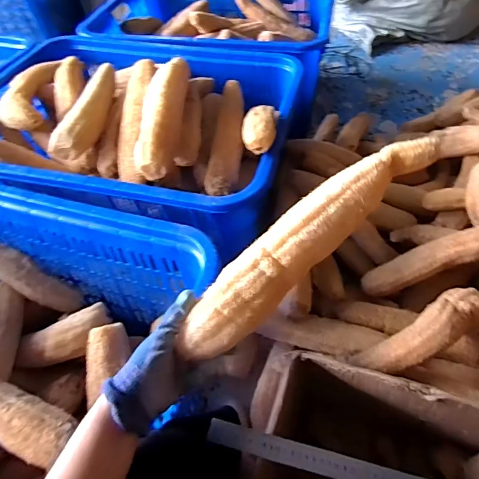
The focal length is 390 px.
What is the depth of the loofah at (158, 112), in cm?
85.0
